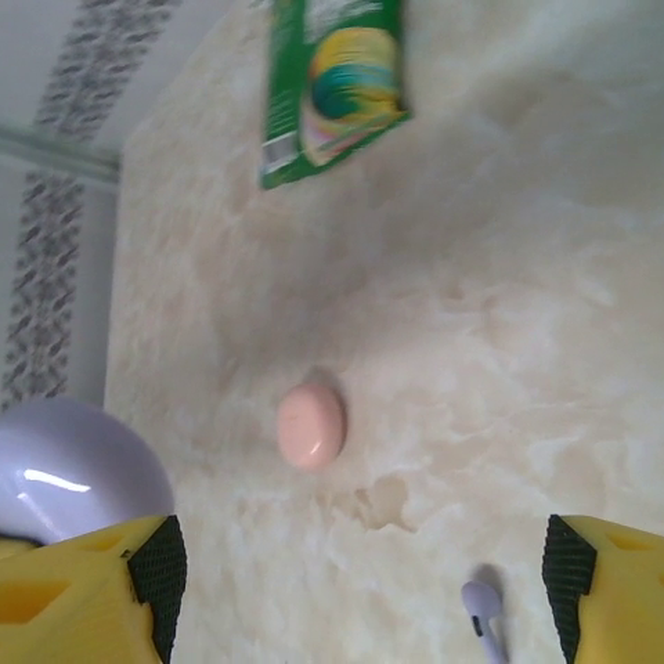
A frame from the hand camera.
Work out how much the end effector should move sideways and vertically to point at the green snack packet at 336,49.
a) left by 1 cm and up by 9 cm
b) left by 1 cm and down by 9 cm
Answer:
a
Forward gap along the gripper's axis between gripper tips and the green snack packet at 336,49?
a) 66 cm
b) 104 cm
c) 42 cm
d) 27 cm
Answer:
d
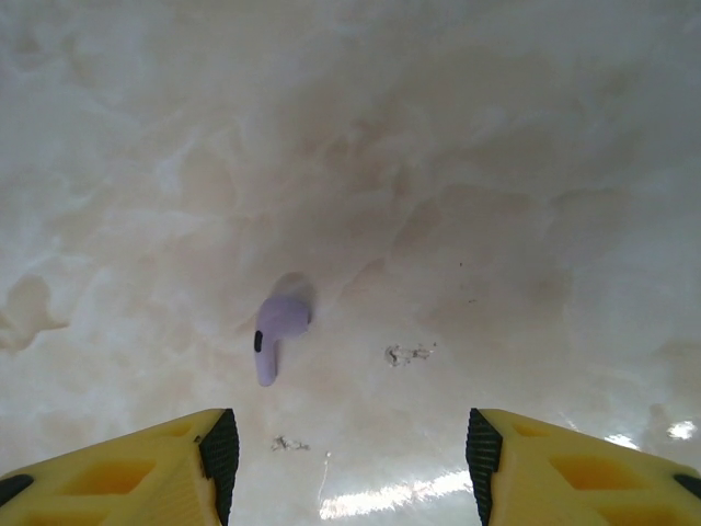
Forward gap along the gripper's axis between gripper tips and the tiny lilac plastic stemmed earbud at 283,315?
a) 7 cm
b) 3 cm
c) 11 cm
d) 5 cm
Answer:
d
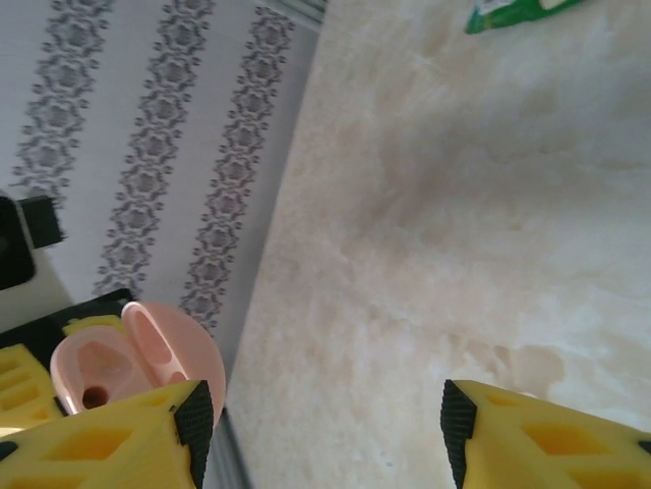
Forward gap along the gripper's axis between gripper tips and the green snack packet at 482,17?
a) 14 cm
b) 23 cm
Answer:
b
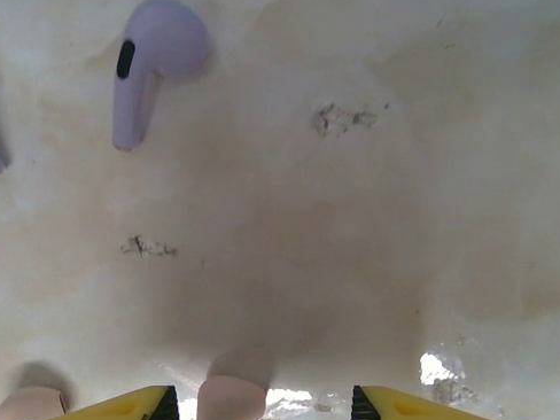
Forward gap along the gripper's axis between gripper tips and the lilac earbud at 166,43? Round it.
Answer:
3 cm
